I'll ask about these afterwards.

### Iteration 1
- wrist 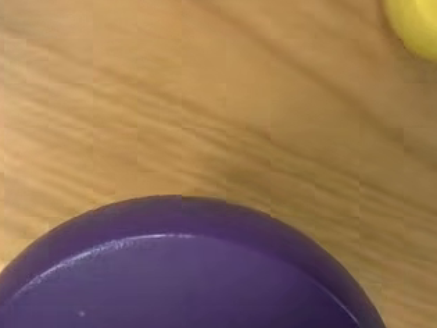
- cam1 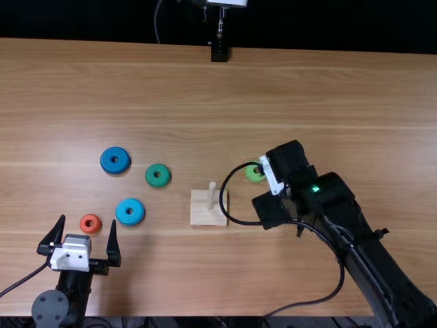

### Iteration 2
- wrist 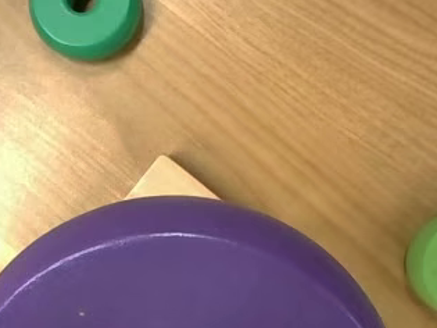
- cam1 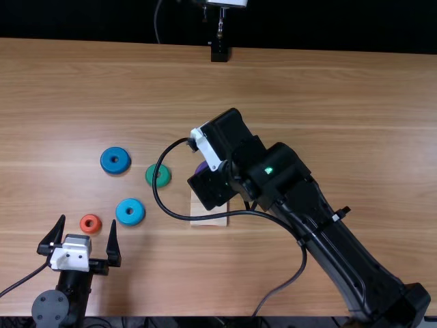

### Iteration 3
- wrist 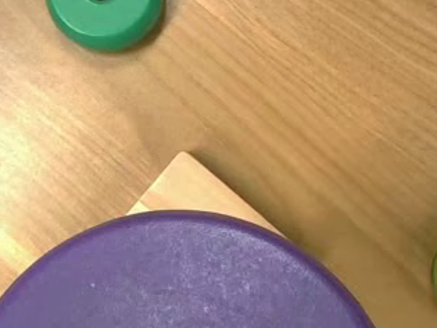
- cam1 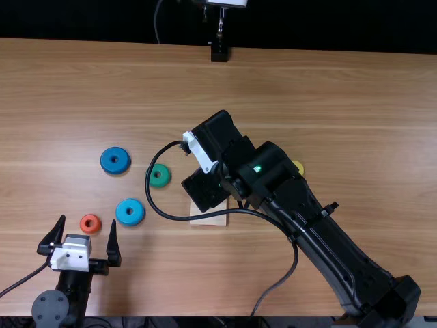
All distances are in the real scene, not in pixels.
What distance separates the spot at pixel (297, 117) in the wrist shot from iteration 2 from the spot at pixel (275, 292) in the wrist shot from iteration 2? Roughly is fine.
Roughly 22 cm.
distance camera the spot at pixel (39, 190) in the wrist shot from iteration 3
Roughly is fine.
I'd estimate 28 cm.
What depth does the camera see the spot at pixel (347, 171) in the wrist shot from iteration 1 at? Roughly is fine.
Looks like 20 cm.
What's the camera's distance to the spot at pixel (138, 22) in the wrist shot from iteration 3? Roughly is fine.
Roughly 26 cm.
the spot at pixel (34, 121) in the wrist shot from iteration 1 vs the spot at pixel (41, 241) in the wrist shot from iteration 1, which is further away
Probably the spot at pixel (34, 121) in the wrist shot from iteration 1.
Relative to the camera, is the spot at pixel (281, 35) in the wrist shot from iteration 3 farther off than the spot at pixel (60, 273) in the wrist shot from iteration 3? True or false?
true
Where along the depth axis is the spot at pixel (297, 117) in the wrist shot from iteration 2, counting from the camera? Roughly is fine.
30 cm, roughly.
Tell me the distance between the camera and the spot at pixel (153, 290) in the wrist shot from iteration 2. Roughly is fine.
I'd estimate 8 cm.
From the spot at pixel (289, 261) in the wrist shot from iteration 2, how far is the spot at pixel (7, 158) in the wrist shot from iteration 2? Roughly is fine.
Straight line: 24 cm.
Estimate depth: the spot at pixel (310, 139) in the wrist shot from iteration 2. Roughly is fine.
It's about 30 cm away.
